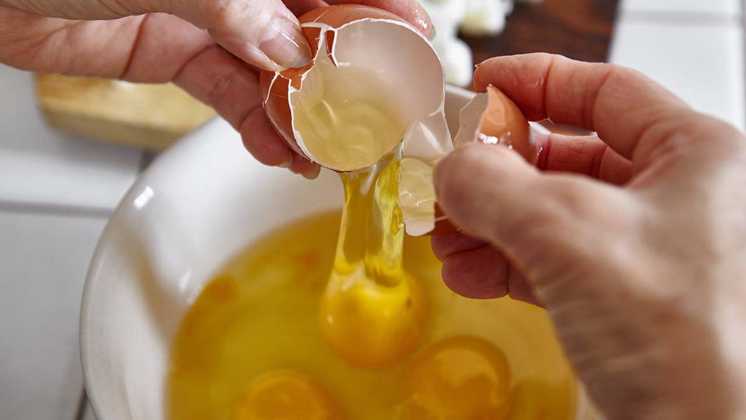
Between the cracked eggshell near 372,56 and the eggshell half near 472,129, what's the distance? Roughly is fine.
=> about 3 centimetres
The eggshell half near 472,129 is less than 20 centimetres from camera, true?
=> no
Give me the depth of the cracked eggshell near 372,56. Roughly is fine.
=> about 29 centimetres
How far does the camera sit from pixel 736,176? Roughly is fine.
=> about 22 centimetres
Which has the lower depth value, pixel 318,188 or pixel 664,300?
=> pixel 664,300
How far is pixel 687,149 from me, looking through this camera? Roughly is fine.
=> about 23 centimetres
